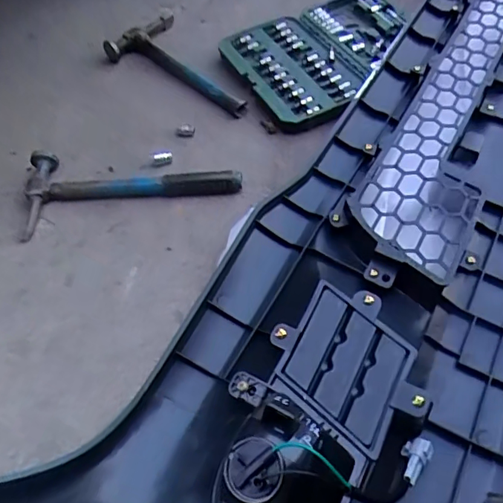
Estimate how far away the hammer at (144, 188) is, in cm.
67.0
